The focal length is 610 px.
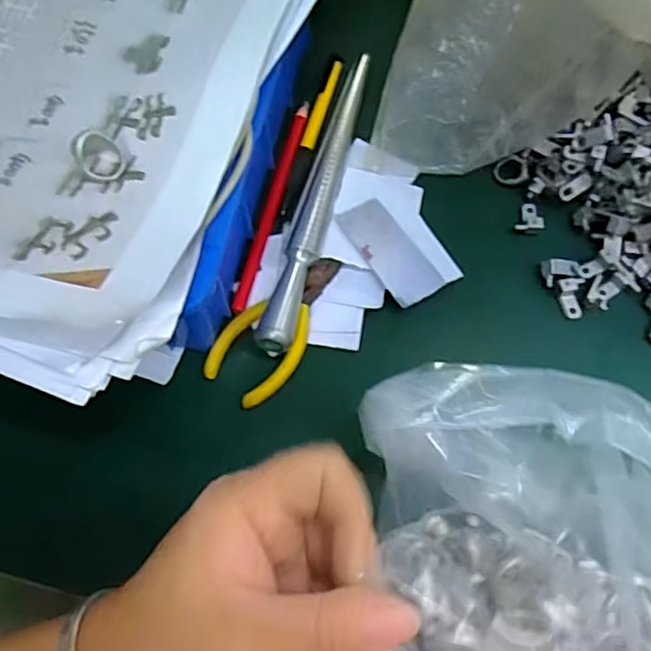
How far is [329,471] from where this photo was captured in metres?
0.204

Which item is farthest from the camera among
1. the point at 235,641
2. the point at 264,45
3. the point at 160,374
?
the point at 160,374

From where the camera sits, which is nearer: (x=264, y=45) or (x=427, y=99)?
(x=264, y=45)

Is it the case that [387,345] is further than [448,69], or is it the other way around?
[448,69]

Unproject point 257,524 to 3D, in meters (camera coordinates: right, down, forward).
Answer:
(-0.022, 0.065, 0.200)

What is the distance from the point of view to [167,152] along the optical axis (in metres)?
0.298

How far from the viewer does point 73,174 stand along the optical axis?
0.289 meters

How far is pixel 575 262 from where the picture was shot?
387mm

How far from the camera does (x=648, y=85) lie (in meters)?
0.374

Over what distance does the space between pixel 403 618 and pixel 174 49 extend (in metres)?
0.290

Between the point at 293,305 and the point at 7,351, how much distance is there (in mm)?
150

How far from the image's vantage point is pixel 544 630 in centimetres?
22.0

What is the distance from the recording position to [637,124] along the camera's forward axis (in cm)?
38.2

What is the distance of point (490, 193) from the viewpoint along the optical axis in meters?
0.411

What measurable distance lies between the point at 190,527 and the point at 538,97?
343 millimetres

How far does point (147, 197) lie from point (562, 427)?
0.748 feet

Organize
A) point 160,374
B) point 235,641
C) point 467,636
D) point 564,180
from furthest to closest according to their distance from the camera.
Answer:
point 564,180, point 160,374, point 467,636, point 235,641

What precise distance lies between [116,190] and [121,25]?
0.110m

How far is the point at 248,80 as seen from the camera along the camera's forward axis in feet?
1.009

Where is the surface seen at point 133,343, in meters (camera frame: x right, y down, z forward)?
(-0.083, 0.008, 0.265)

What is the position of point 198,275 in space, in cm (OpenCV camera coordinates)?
(-5.9, -2.3, 28.4)

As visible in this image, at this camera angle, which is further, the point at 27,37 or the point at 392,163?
the point at 392,163
